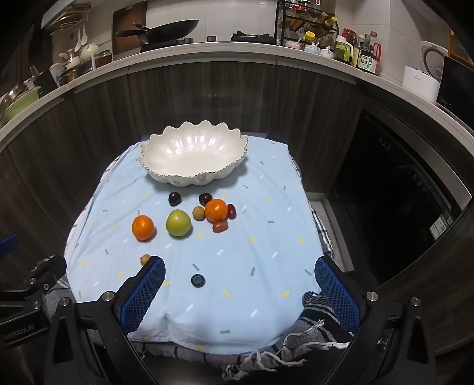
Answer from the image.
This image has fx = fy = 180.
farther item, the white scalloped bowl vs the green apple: the white scalloped bowl
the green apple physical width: 4.5 centimeters
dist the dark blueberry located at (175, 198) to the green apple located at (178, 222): 8.7 centimeters
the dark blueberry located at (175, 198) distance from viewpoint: 37.6 centimeters
